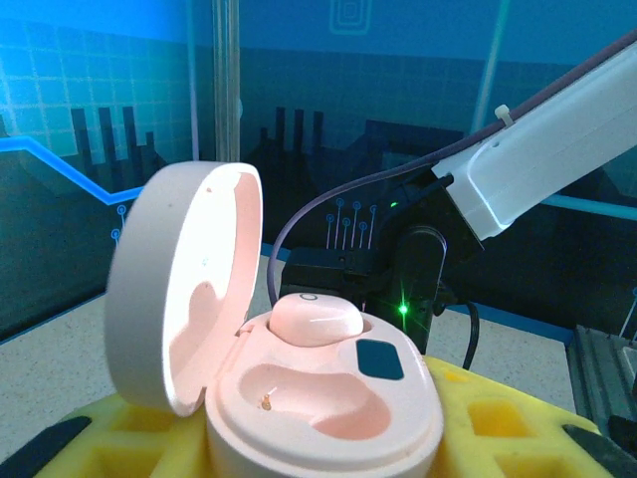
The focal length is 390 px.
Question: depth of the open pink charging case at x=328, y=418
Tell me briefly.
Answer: It's about 6.2 cm away.

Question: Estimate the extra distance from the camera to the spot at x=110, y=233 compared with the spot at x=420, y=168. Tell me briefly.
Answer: My estimate is 36.1 cm.

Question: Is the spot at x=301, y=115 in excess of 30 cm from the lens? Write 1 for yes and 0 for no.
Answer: 1

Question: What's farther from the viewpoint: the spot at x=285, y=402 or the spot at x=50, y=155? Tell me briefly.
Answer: The spot at x=50, y=155 is further.

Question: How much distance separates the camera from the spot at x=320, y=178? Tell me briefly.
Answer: Roughly 78.9 cm.

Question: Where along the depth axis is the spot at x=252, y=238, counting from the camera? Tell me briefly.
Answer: Roughly 9.7 cm from the viewpoint.

